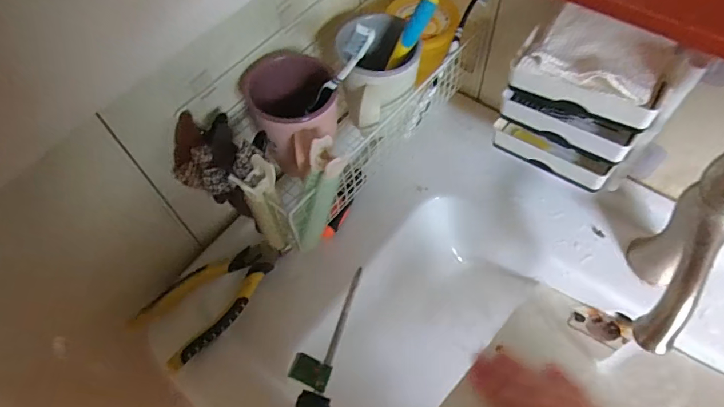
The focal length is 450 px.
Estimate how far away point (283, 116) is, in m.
0.374
